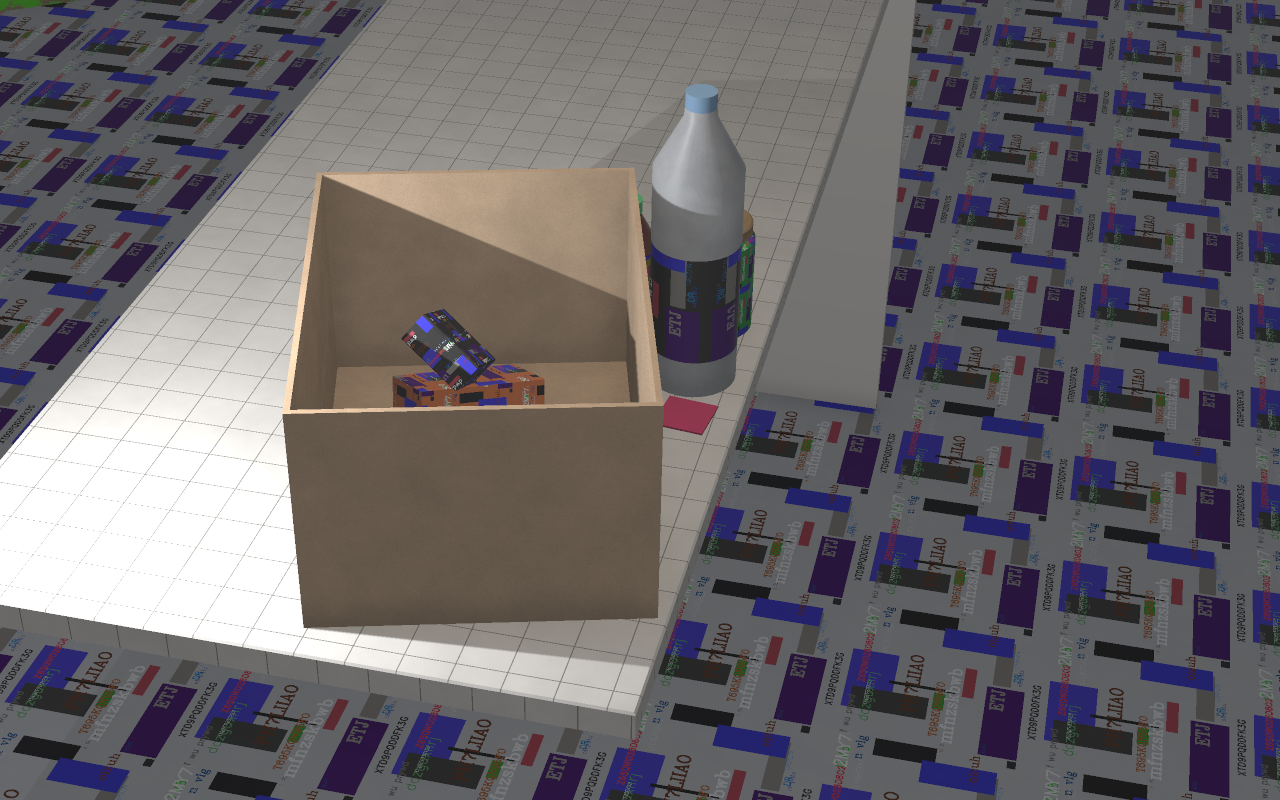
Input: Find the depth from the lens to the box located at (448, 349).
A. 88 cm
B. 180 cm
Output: B
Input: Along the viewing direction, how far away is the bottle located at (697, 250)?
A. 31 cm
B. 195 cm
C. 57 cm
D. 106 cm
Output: B
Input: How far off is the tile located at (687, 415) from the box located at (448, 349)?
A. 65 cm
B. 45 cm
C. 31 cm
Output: C
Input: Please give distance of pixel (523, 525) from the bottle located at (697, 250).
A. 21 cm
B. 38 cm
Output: B
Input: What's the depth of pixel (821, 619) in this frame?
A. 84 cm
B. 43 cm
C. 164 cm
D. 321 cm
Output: D
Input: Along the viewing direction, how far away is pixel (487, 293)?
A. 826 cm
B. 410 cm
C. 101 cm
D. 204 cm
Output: D
